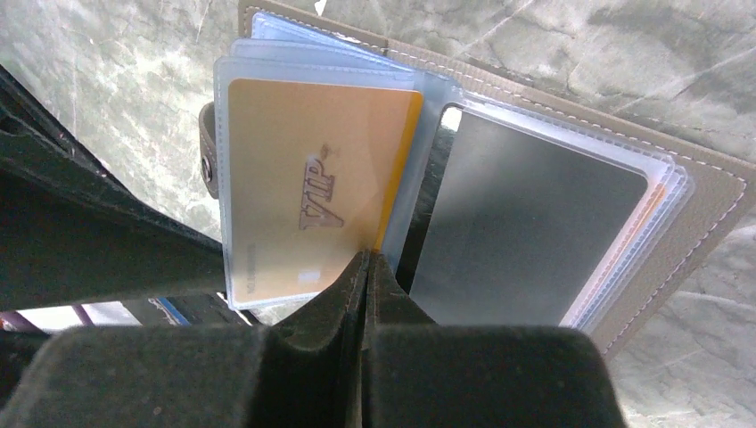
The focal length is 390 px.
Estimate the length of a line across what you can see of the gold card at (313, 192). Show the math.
Physical size ~ 5.3 cm
Edge pixels: (230, 191), (395, 193)
Size in the image = sqrt((395 - 230)**2 + (193 - 191)**2) = 165 px
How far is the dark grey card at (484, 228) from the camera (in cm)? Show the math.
Physical size ~ 5.4 cm
Edge pixels: (418, 205), (595, 267)
Size in the image = sqrt((595 - 418)**2 + (267 - 205)**2) = 188 px
Distance from the camera = focal length * physical size / size in the image = 390 * 5.4 / 188 = 11.2 cm
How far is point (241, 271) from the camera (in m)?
0.132
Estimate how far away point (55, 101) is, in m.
0.246
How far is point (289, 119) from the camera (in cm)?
10.5
